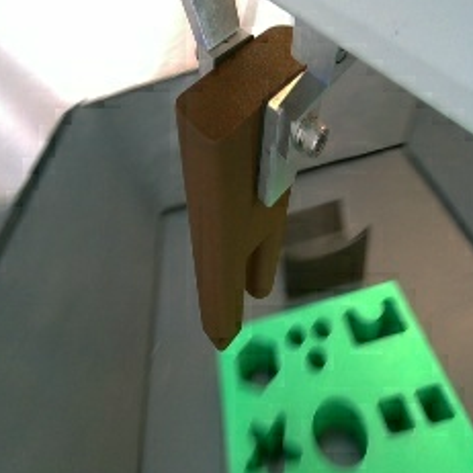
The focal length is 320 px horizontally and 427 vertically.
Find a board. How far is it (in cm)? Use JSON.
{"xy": [353, 402], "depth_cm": 32.7}
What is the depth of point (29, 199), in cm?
45.4
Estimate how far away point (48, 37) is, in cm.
72.0
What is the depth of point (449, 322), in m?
0.41
